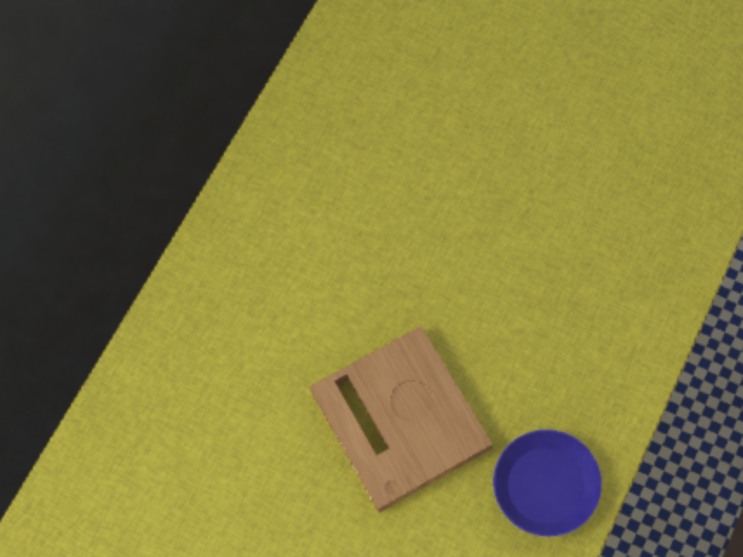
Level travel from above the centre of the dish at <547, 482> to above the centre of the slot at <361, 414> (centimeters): 20.6
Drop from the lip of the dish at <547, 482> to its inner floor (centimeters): 1.7
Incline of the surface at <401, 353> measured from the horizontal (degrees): 0
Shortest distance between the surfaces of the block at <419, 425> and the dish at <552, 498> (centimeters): 1.3
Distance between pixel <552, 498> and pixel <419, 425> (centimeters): 15.9
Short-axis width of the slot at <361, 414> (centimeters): 1.6
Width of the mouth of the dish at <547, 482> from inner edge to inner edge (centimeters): 10.8
